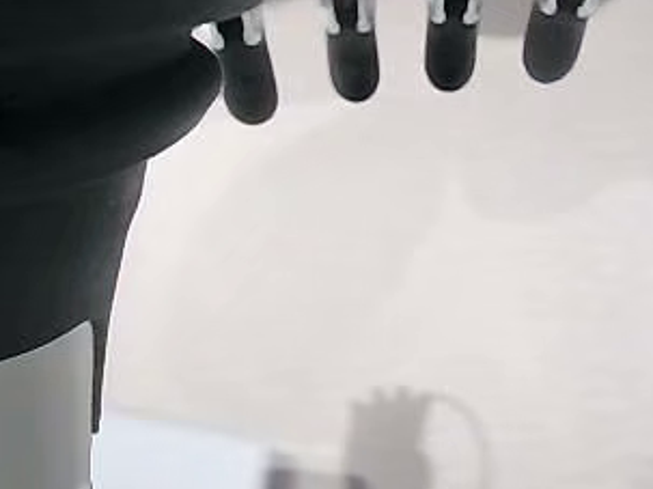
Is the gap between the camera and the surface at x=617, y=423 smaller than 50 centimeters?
No
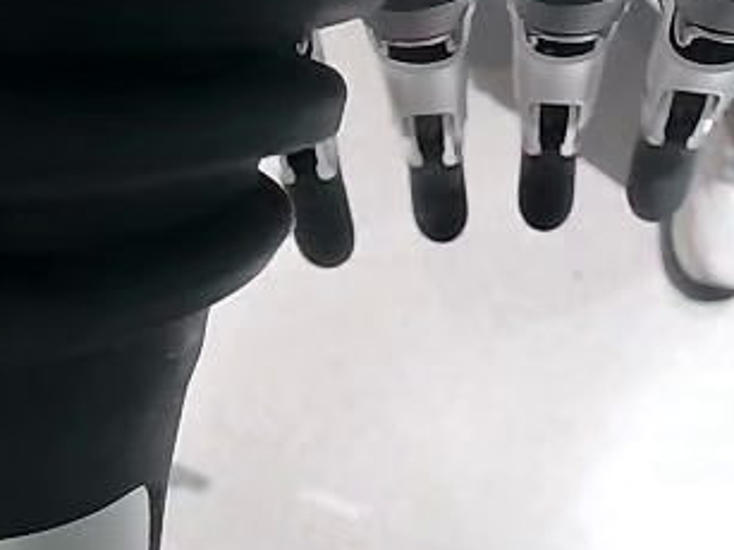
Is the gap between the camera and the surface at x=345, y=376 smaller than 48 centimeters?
No
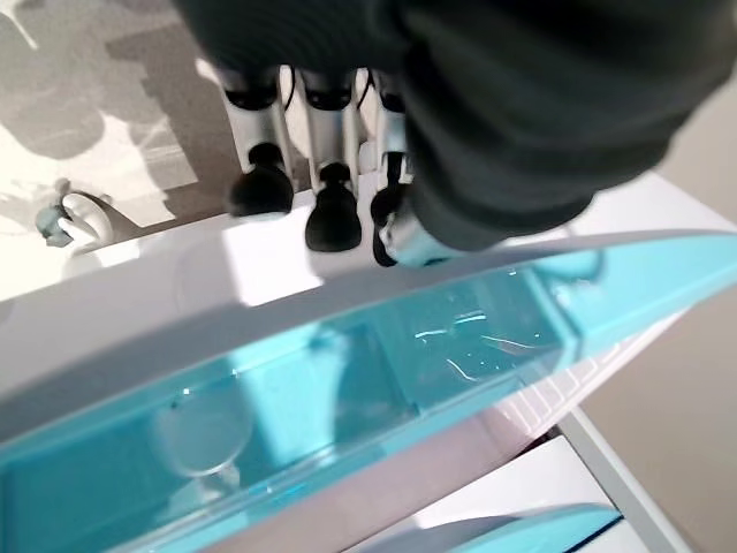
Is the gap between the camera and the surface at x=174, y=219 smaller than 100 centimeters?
Yes
